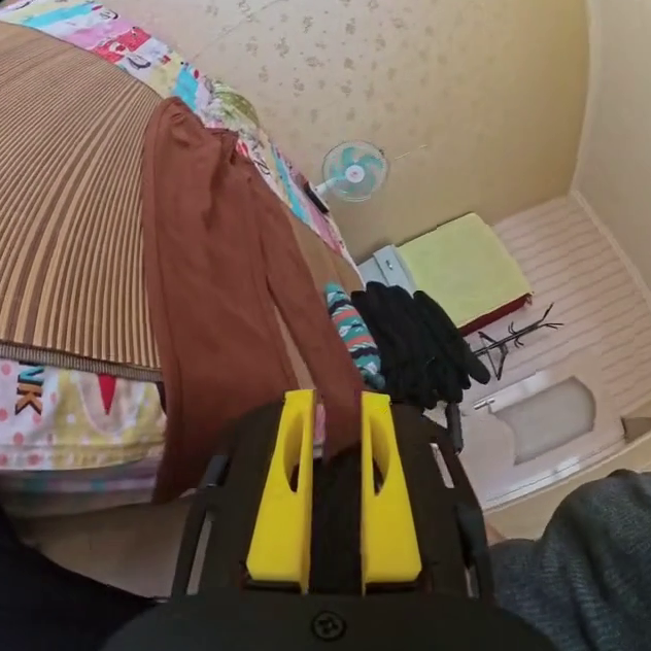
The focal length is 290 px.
Between the spot at pixel (385, 318) and the spot at pixel (576, 227), the greater distance from the camera belongs to the spot at pixel (576, 227).
The distance between the camera and the spot at pixel (502, 389) comes out to 2.07 m.
In camera coordinates, the spot at pixel (283, 522) has a depth of 0.06 m.
In camera coordinates, the spot at pixel (110, 211) has a depth of 0.30 m.
From the viewpoint of this photo, the spot at pixel (527, 445) is 1.88 m away.
In this image, the depth of the spot at pixel (549, 308) is roughly 2.06 m.
